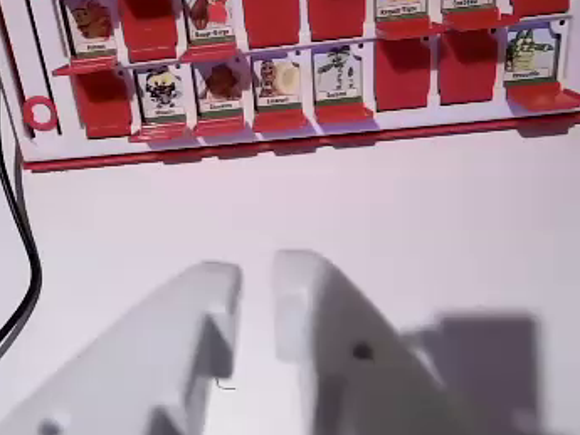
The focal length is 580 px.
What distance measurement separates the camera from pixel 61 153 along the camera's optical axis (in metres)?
0.311

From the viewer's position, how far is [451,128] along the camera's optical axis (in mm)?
320

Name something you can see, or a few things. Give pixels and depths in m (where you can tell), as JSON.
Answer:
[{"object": "black cable", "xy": [21, 230]}, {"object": "task means", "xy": [162, 89], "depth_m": 0.306}, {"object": "red board", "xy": [29, 113], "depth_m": 0.300}]

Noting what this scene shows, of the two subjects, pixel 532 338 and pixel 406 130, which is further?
pixel 406 130

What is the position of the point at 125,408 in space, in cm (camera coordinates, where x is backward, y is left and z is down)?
(-6.5, 1.9, 2.2)

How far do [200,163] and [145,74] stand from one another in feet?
0.187

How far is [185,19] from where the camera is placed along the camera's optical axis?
0.288 meters

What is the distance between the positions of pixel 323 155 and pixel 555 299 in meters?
0.129

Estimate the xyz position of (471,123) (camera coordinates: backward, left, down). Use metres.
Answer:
(-0.321, -0.094, -0.049)

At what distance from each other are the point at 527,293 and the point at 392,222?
6.8 cm

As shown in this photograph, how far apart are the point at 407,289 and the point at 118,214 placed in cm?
15.6

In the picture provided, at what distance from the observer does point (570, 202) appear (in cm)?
31.0

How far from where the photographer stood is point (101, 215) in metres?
0.311

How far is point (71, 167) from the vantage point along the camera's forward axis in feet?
1.040

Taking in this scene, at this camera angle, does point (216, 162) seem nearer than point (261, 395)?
No

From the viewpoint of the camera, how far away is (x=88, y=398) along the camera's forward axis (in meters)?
0.066

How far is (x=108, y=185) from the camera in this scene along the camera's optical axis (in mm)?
317
